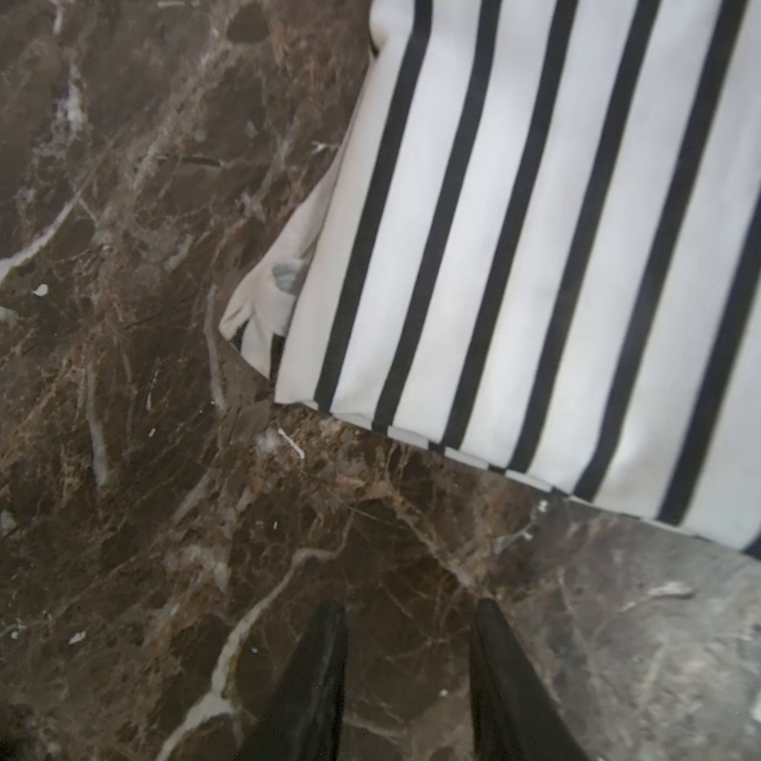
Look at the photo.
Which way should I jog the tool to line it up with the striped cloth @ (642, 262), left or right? right
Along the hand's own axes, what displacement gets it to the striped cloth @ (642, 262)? right: 2.3 inches / up: 2.5 inches / forward: 1.8 inches
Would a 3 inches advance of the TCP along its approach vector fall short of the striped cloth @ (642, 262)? no
